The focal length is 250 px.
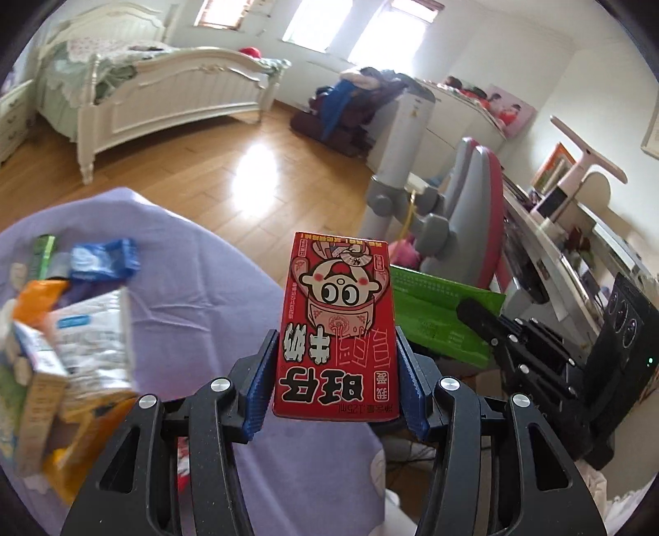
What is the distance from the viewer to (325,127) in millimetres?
2208

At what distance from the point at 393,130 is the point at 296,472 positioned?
63.0 centimetres

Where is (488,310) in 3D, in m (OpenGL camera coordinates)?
(0.106, -0.024, -0.148)

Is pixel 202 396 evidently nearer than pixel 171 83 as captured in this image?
Yes

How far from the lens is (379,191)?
578mm

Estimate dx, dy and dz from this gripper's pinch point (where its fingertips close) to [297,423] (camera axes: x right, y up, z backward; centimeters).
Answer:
(-2.7, -8.6, -5.1)

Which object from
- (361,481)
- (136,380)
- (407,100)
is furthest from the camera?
(407,100)

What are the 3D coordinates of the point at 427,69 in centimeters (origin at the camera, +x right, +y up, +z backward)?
(110.6, 237.3, -207.0)

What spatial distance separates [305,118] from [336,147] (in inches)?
18.38

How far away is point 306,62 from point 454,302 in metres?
3.591

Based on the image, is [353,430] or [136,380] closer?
[136,380]

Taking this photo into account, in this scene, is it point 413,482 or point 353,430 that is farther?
point 413,482

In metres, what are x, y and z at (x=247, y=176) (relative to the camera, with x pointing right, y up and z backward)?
(-0.515, 0.605, -1.416)

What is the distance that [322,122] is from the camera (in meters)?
2.199

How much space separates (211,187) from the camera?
121.1 cm

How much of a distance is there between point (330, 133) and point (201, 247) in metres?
2.420

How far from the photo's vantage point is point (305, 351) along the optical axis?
96 millimetres

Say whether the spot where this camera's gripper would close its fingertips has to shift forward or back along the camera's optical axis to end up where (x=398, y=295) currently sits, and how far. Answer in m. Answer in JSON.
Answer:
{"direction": "forward", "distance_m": 0.058}

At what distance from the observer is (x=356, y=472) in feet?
0.551

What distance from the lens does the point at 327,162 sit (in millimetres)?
2066

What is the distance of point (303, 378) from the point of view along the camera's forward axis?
0.299 feet

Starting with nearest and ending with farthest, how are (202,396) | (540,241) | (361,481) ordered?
(202,396) < (361,481) < (540,241)

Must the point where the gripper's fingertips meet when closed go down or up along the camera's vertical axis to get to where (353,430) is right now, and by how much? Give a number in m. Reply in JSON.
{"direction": "down", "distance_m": 0.101}

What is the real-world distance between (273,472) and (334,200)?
164.1 cm

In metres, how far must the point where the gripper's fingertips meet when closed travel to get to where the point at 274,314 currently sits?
0.122

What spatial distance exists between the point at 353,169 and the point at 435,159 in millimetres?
760

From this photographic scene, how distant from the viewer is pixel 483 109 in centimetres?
139.0
